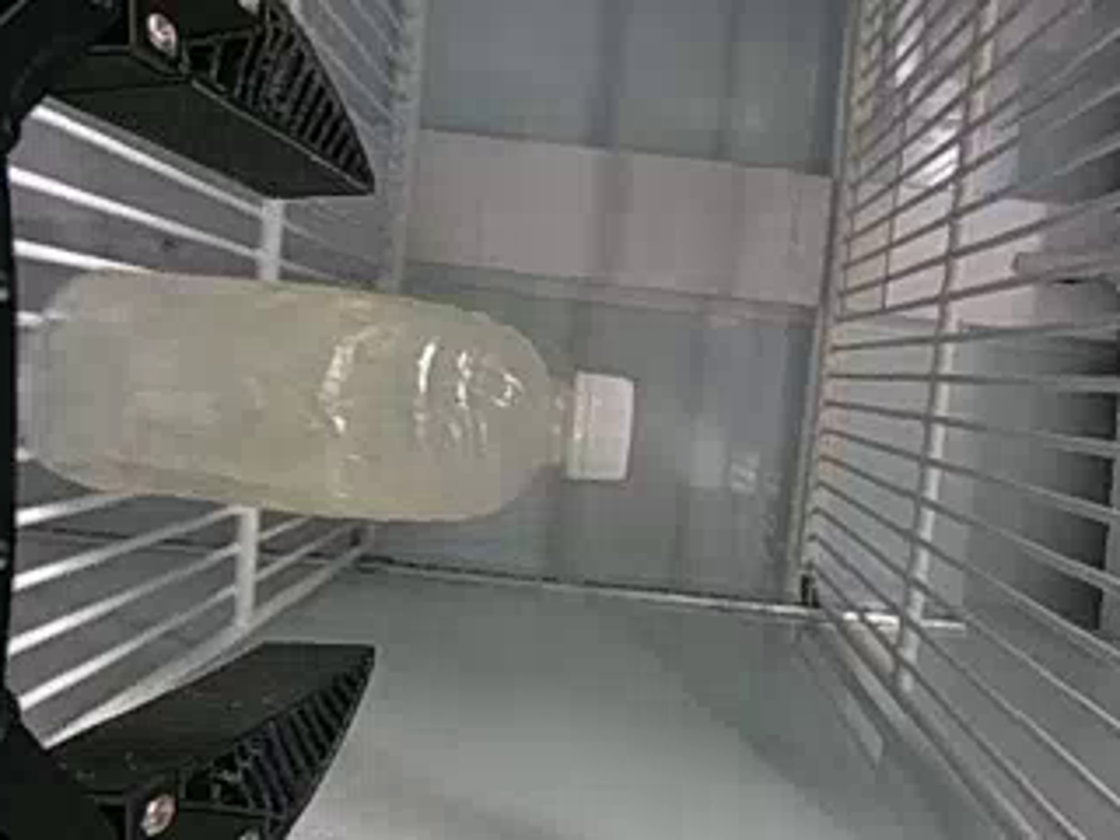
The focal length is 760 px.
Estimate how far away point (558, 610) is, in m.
0.426
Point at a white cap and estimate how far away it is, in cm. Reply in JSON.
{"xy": [596, 463], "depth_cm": 21.5}
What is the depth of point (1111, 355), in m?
0.495
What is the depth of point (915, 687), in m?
0.345
